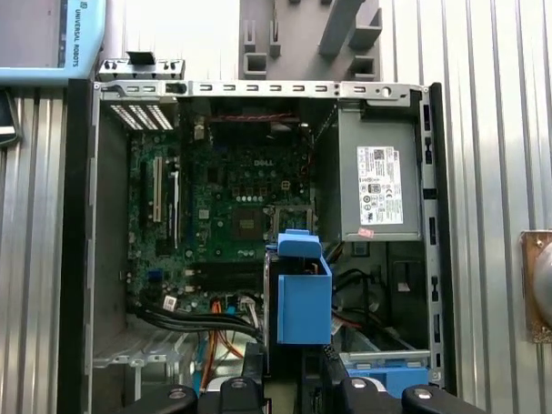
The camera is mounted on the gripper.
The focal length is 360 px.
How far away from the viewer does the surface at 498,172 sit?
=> 530 mm.
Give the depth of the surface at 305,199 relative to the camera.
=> Looks like 492 mm.
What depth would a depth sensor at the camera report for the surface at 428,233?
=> 344 mm from the camera.
